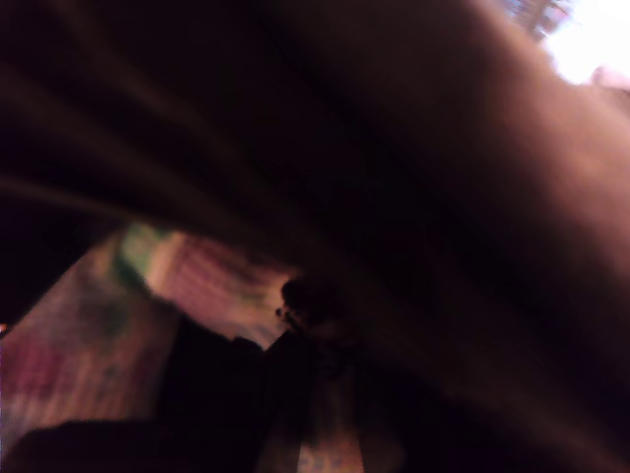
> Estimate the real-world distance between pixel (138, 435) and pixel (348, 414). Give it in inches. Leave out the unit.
2.5
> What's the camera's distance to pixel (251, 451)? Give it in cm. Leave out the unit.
6.8
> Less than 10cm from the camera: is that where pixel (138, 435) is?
Yes.
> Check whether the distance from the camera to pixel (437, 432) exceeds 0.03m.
Yes.
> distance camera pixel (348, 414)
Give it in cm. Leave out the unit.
10.9
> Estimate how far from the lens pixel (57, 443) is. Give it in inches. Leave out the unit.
2.1
